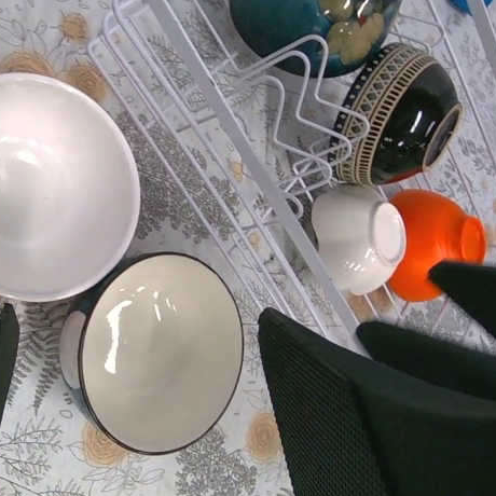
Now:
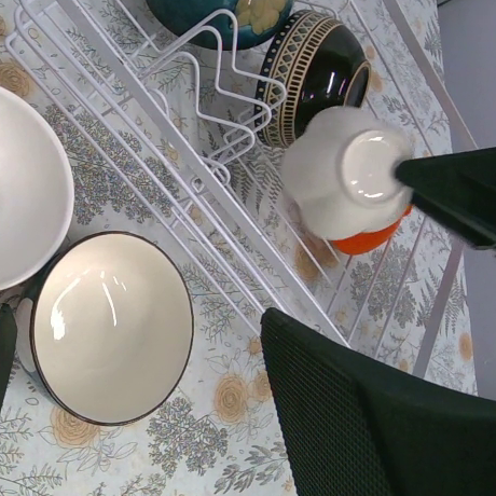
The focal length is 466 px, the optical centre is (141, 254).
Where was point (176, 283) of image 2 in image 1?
[227, 310]
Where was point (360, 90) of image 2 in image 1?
[446, 132]
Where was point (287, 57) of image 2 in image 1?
[375, 90]
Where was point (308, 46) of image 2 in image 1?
[400, 81]
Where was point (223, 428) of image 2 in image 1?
[253, 466]
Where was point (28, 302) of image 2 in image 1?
[79, 315]
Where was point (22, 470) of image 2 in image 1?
[47, 483]
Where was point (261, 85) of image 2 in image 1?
[342, 117]
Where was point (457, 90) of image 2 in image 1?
out of view
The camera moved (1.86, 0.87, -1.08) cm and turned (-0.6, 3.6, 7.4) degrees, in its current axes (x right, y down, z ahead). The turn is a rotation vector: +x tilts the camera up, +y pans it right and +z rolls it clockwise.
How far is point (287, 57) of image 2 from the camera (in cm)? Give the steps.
In image 1: (375, 90)
Lens distortion: small
With the camera's turn undone = (375, 90) rotated by (0.6, -3.6, -7.4) degrees = (318, 63)
Parallax in x = 318 − 287 = 31 px
Pixels from centre = 318 − 141 = 177 px
Depth = (focal length × move right − pixels from centre × move ahead) / parallax = (466 × 1.86 − 177 × (-1.08)) / 31 = (866.76 − (-191.16)) / 31 = 1057.92 / 31 = 34.1 cm
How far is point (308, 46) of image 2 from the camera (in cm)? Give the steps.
In image 1: (400, 81)
Lens distortion: small
With the camera's turn undone = (400, 81) rotated by (0.6, -3.6, -7.4) degrees = (340, 52)
Parallax in x = 340 − 308 = 32 px
Pixels from centre = 340 − 141 = 199 px
Depth = (focal length × move right − pixels from centre × move ahead) / parallax = (466 × 1.86 − 199 × (-1.08)) / 32 = (866.76 − (-214.92)) / 32 = 1081.68 / 32 = 33.8 cm
